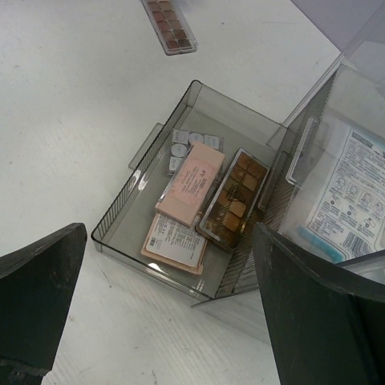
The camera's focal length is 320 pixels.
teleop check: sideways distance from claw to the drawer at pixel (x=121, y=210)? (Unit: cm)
Left by 6.5 cm.
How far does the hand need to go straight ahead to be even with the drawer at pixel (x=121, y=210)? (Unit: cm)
About 13.8 cm.
